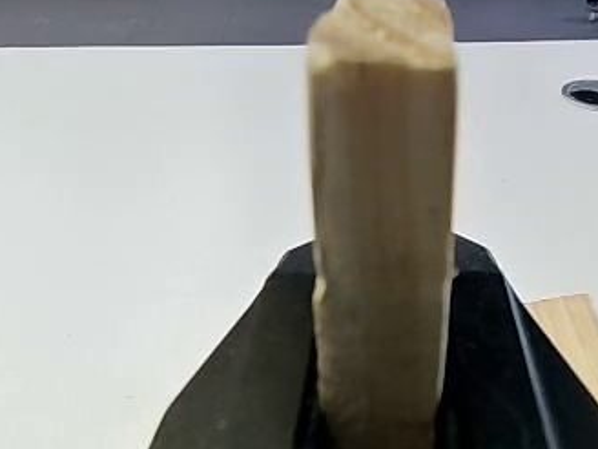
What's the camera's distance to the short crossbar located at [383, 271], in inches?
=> Looks like 2.3 in.
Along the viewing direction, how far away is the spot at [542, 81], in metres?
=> 0.385 m or so.
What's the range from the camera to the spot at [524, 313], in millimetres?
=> 66 mm or so.
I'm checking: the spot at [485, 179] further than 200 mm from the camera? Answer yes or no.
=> Yes
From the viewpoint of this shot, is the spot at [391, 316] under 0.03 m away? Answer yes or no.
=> No
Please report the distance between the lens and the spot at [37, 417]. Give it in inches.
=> 7.8 in.
